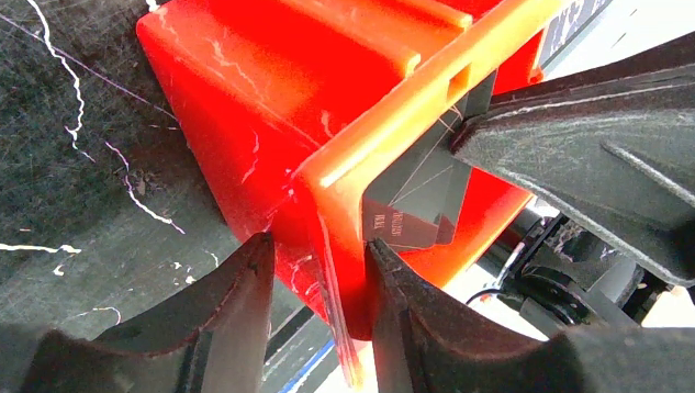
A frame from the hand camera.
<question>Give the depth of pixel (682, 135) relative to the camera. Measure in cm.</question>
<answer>11.6</answer>
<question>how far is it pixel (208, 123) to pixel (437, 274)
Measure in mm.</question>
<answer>106</answer>
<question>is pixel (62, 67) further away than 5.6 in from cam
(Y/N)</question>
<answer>N</answer>
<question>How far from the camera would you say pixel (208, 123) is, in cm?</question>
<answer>12.0</answer>
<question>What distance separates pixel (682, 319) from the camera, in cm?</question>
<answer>31.8</answer>
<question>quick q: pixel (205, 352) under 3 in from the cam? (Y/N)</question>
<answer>Y</answer>
